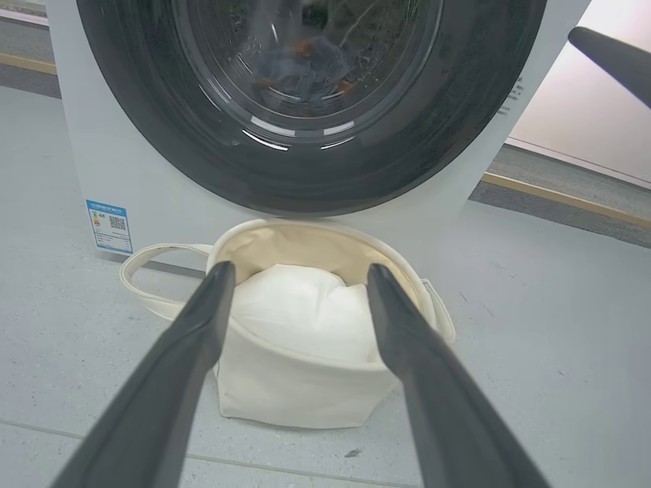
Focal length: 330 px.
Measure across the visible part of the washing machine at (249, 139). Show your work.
Physical size ≈ 60.8 cm
Opposite edges: (70, 139), (505, 139)
Size in pixels = 505 - 70 = 435 px
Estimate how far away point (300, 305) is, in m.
0.506
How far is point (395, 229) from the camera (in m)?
0.547
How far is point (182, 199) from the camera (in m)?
0.523
